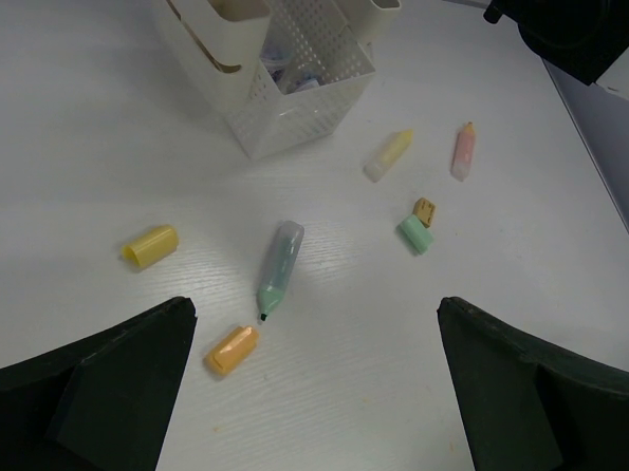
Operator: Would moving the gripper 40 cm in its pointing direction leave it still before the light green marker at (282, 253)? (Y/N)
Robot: N.
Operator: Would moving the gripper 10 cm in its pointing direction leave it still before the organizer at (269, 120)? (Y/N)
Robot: Y.
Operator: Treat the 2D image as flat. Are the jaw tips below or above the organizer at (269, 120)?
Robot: Below.
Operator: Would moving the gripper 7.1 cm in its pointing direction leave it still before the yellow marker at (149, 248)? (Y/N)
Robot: Y.
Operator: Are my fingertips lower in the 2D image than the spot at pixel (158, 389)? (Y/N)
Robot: N.
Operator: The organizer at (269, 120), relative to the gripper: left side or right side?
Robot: Left.
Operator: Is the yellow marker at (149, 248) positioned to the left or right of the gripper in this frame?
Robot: Left.
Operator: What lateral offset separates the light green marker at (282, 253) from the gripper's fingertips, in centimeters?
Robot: Left 4.0 cm.
